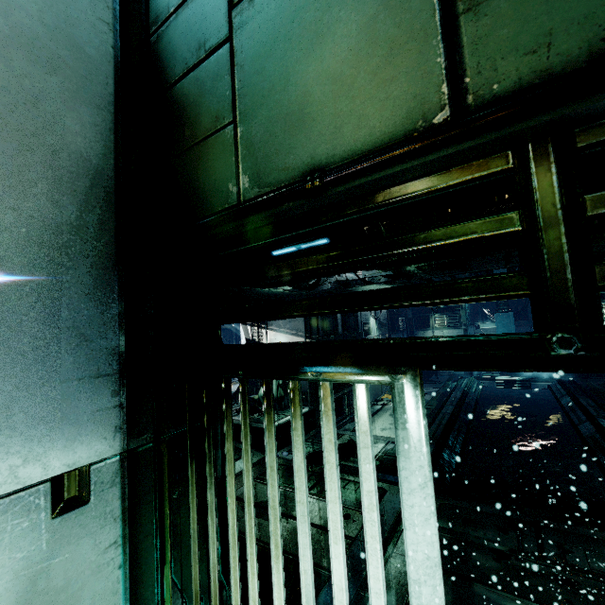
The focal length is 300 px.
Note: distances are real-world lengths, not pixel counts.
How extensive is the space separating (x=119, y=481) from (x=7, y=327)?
875mm

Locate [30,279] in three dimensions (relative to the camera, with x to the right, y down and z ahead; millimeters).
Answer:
(-1154, -98, 1284)

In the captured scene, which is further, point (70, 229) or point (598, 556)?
point (598, 556)

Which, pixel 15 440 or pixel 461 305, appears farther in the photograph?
pixel 461 305

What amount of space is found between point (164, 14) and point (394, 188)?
1.89 metres

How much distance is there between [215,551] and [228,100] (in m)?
2.26

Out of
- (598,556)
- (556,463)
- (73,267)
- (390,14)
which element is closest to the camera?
(390,14)

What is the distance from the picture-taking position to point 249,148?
1382 millimetres

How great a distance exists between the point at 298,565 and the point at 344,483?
2.24 m

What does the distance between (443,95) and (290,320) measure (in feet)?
30.9

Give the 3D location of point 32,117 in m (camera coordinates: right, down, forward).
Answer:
(-1.20, -0.82, 1.35)

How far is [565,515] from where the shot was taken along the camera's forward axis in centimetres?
482

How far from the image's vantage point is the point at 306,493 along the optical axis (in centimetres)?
126

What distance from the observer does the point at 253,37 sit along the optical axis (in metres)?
1.39

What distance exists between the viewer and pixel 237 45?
145cm

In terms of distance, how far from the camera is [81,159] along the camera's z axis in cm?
150

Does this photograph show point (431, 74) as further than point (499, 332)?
No

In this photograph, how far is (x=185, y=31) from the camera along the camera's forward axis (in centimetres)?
168

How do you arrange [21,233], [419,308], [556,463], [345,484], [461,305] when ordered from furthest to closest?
[419,308] > [461,305] > [556,463] > [345,484] > [21,233]

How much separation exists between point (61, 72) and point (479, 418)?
1368 cm

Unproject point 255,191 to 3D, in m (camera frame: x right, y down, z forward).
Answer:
(-0.21, -0.50, 1.35)

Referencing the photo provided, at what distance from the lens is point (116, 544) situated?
145 centimetres

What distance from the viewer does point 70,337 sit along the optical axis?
1380 mm
